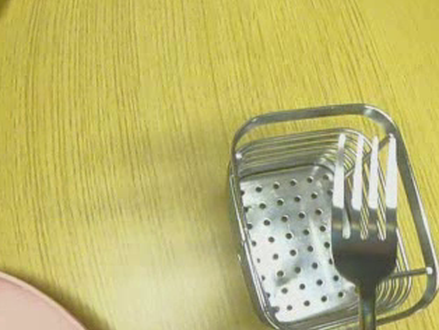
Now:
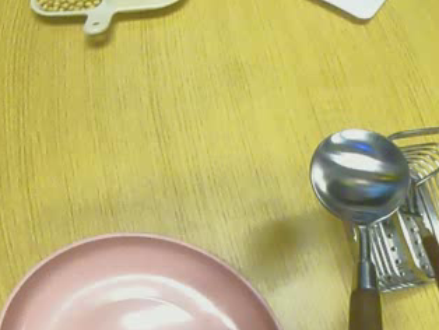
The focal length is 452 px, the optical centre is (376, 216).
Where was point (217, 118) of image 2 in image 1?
[93, 98]
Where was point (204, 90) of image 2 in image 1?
[86, 65]
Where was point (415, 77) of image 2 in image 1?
[359, 44]
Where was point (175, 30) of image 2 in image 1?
out of view
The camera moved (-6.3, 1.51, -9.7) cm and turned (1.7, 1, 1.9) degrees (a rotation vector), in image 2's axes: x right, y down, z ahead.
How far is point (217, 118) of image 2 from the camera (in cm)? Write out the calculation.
Same point in image 1: (93, 98)
Lens distortion: too large to triangulate
Depth ≈ 33.5 cm
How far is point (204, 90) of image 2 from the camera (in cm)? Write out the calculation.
Same point in image 1: (86, 65)
Lens distortion: too large to triangulate
Depth ≈ 33.8 cm
